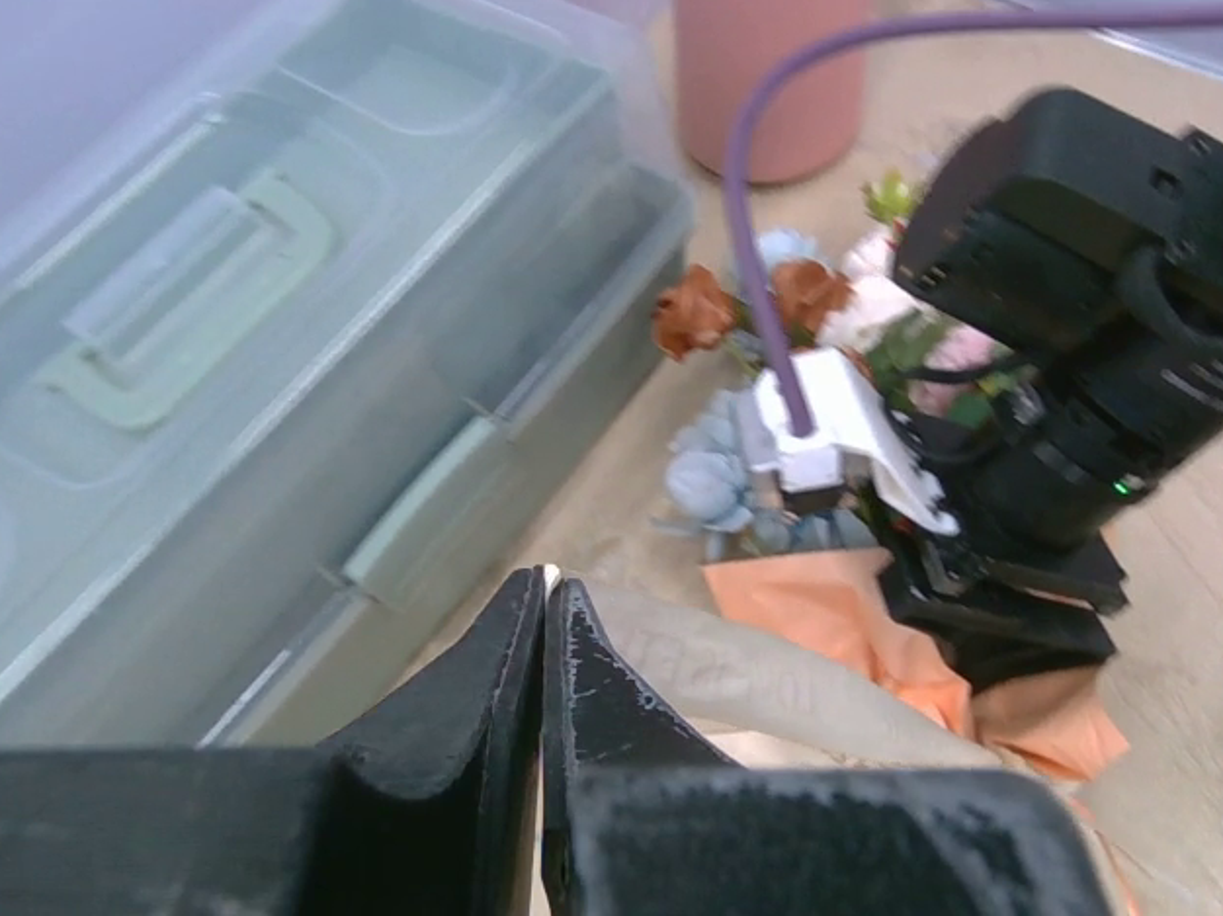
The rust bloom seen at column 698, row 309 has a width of 4 cm.
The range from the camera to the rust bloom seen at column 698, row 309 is 42 cm.
